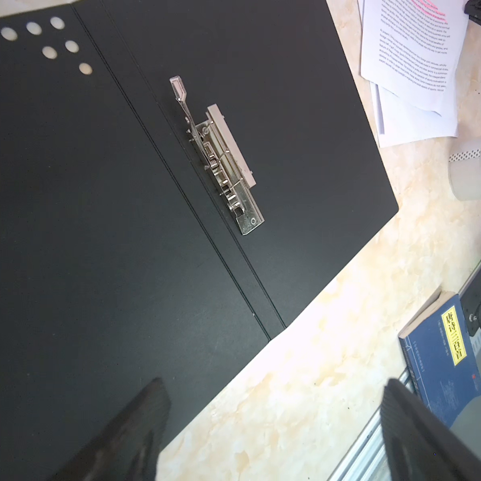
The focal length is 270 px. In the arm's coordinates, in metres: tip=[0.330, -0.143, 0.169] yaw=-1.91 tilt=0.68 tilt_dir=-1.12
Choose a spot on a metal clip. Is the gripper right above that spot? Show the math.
Metal clip: at (212, 137)
Where the gripper would land: (178, 304)
Error right in the picture ≈ 0.023 m
Error up in the picture ≈ 0.131 m
Picture right, in the arm's axes = (cos(yaw), sin(yaw)) = (cos(-1.91), sin(-1.91)) = (-0.333, -0.943)
Picture up, in the arm's axes = (-sin(yaw), cos(yaw)) = (0.943, -0.333)
Move = error right · picture right + error up · picture up = 0.023 · (-0.333, -0.943) + 0.131 · (0.943, -0.333) = (0.116, -0.065) m
Goal = tip + move = (0.330, -0.143) + (0.116, -0.065) = (0.446, -0.208) m
Distance to move = √(0.116² + (-0.065)²) = 0.133 m
Lined up (within 0.02 m)? 0.133 ≥ 0.02, so no
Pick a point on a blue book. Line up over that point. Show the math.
Blue book: at (437, 348)
Where the gripper would land: (178, 304)
Error right in the picture ≈ 0.382 m
Error up in the picture ≈ -0.105 m
Picture right, in the arm's axes = (cos(yaw), sin(yaw)) = (cos(-1.91), sin(-1.91)) = (-0.333, -0.943)
Picture up, in the arm's axes = (-sin(yaw), cos(yaw)) = (0.943, -0.333)
Move = error right · picture right + error up · picture up = 0.382 · (-0.333, -0.943) + (-0.105) · (0.943, -0.333) = (-0.226, -0.325) m
Goal = tip + move = (0.330, -0.143) + (-0.226, -0.325) = (0.104, -0.468) m
Distance to move = √((-0.226)² + (-0.325)²) = 0.396 m
Lined up already (within 0.02 m)? 0.396 ≥ 0.02, so no
